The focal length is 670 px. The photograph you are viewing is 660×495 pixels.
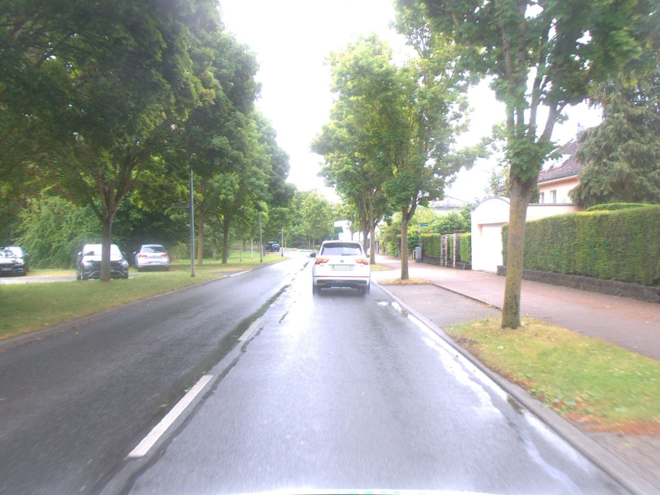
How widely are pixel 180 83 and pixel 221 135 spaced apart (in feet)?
35.7

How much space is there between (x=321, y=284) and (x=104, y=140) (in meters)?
7.16

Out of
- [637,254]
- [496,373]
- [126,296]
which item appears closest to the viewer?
[496,373]

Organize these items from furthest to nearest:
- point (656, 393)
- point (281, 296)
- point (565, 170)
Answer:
point (565, 170)
point (281, 296)
point (656, 393)

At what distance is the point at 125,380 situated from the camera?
7.53 m

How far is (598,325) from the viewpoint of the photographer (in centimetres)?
1118

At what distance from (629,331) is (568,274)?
10832 mm

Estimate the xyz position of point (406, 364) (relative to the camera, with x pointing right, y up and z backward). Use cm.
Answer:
(98, -143, -854)

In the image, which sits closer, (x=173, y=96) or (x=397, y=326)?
(x=397, y=326)

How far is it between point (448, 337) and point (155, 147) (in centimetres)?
1620

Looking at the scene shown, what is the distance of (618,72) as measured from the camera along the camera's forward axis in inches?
414

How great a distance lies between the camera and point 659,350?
28.4 feet

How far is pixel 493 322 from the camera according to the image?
464 inches

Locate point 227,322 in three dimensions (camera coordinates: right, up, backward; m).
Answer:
(-1.99, -1.40, -13.05)

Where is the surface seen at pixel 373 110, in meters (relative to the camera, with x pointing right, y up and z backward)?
(1.81, 5.43, -27.64)

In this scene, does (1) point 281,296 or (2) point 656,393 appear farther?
(1) point 281,296

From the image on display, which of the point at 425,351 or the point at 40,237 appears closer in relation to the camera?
the point at 425,351

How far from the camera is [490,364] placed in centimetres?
844

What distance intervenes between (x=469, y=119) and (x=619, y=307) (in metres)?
11.6

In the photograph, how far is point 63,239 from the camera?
133 feet

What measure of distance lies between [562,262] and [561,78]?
38.6ft

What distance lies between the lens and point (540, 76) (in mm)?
10178

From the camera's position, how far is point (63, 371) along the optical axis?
8.07 m
